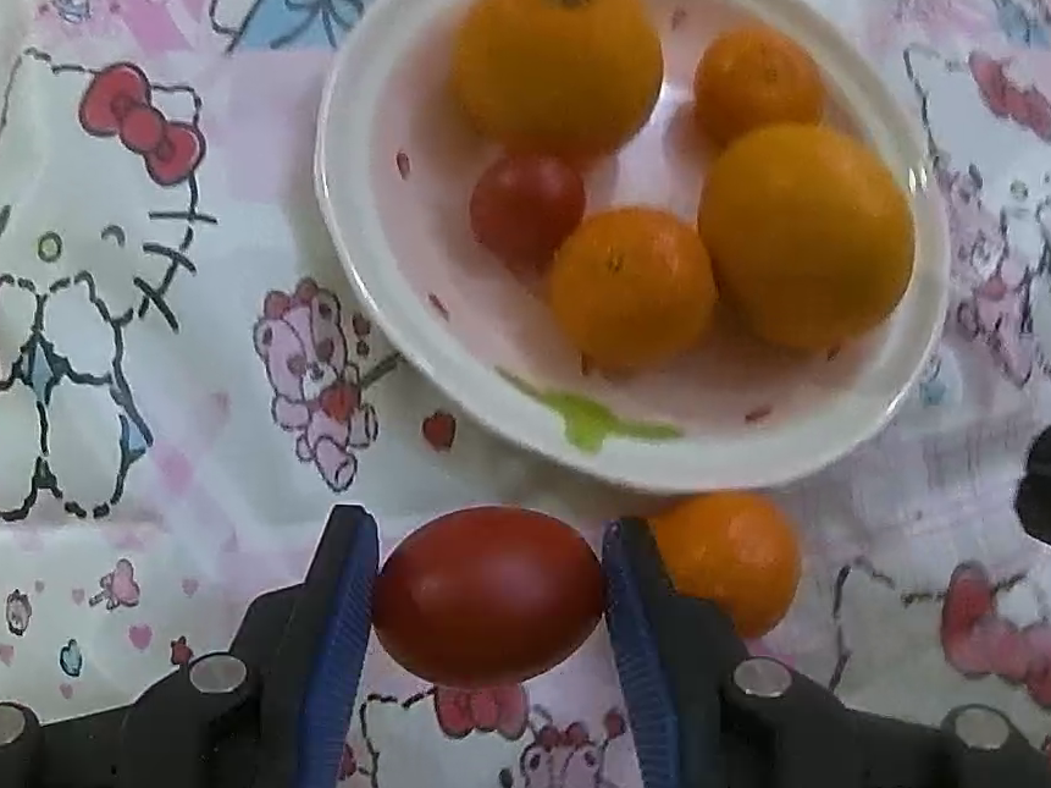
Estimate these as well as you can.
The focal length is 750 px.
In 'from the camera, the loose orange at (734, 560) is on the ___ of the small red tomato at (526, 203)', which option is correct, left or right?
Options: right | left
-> right
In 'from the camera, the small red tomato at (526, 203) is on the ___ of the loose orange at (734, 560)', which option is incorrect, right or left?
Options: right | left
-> right
